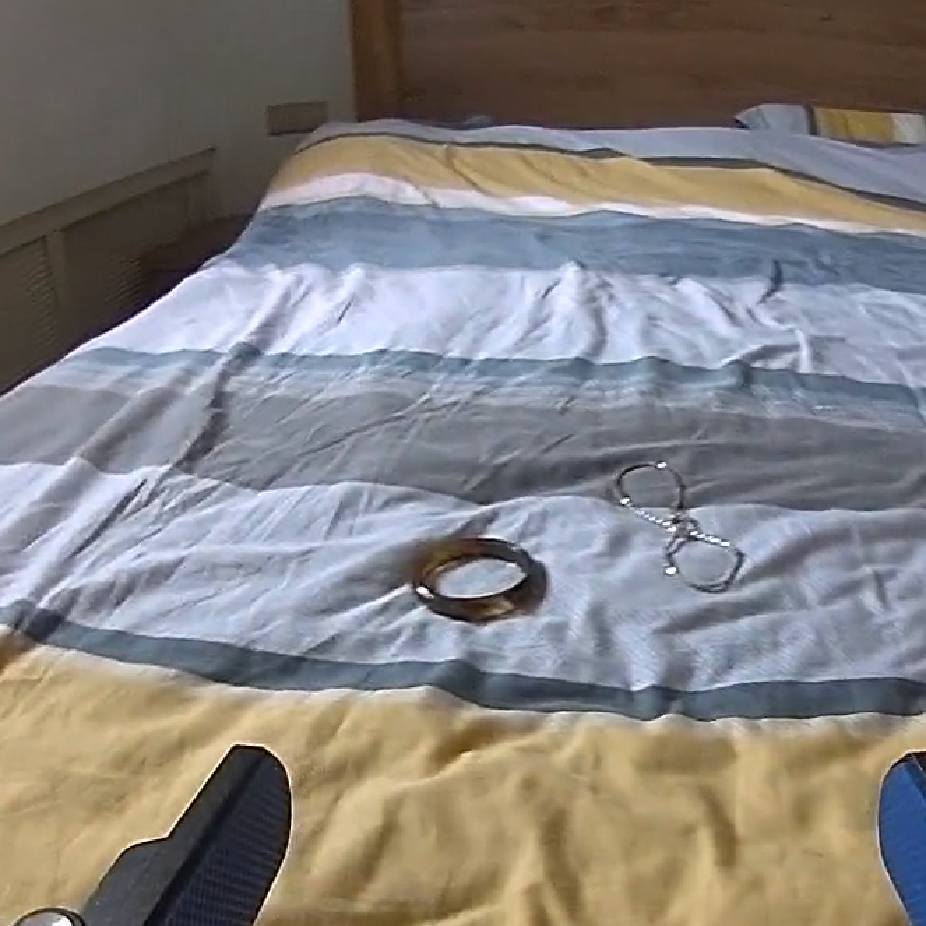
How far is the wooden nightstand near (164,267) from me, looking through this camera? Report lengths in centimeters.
Somewhere near 182.6 cm.
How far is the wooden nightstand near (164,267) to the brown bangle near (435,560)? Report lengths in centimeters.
Looks like 171.1 cm.
